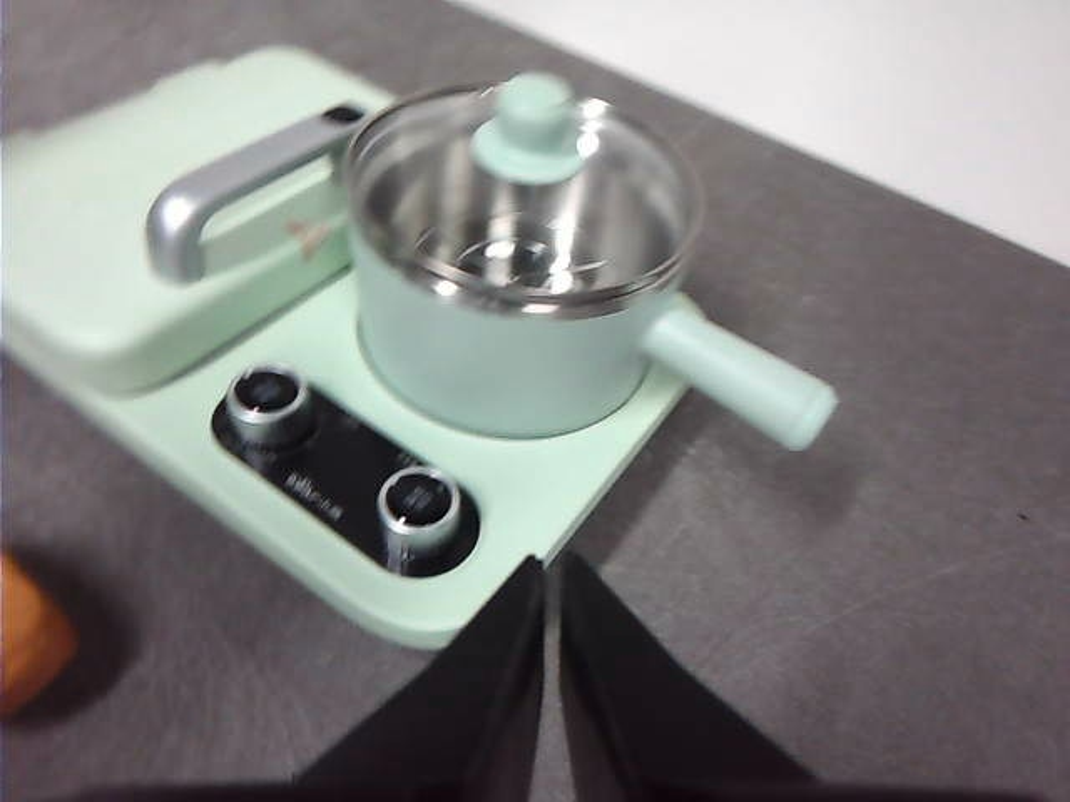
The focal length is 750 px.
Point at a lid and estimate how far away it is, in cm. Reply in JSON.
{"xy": [577, 196], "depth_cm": 37.9}
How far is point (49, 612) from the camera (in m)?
0.29
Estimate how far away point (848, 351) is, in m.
0.51
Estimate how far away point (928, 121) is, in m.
0.62
